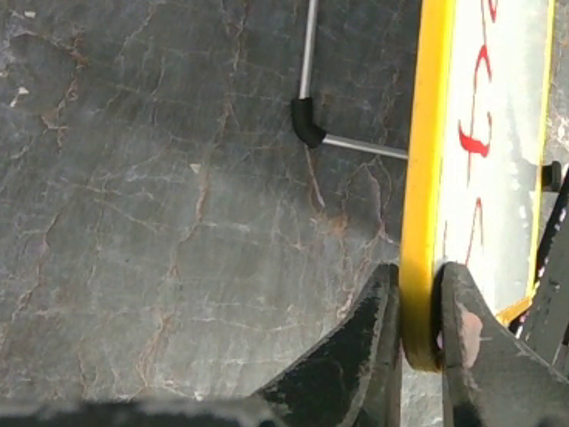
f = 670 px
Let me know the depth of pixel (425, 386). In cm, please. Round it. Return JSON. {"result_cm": 8}
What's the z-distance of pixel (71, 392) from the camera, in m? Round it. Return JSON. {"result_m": 0.30}
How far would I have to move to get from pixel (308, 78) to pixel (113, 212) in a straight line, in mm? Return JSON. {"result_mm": 112}
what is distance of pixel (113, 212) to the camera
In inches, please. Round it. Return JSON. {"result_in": 12}
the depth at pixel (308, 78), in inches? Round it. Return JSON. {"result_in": 13}
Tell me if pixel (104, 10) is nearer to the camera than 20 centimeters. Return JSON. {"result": false}
